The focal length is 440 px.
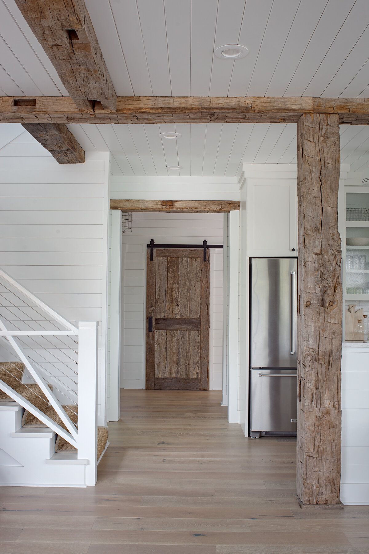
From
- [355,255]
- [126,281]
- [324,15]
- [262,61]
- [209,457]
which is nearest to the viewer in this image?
[324,15]

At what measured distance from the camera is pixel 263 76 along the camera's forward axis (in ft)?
8.79

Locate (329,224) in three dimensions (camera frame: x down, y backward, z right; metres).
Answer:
(-0.34, -2.83, 0.93)

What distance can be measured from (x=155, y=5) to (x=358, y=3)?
0.94 metres

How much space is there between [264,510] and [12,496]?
5.48ft

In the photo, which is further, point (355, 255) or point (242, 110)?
point (355, 255)

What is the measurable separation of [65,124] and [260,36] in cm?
186

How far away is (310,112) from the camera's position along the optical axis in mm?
2879

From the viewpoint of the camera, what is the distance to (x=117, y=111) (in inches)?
112

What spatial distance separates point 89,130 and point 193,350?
3.79m

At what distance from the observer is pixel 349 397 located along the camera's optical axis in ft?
9.79

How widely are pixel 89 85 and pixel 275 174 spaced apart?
2.44 metres

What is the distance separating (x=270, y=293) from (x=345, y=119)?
1.89 metres

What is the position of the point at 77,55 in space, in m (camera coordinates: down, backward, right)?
(-1.10, -2.18, -0.53)

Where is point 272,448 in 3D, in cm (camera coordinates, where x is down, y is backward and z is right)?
(156, -401, 80)

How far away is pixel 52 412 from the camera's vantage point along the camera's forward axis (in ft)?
11.9

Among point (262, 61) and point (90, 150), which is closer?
point (262, 61)

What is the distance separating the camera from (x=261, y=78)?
8.85 ft

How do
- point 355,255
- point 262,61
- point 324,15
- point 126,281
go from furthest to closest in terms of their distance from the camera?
point 126,281
point 355,255
point 262,61
point 324,15

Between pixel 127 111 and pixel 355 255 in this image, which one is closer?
pixel 127 111

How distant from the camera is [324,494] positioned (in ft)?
9.21

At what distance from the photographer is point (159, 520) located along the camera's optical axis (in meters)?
2.67

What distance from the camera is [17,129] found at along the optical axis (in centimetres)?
425
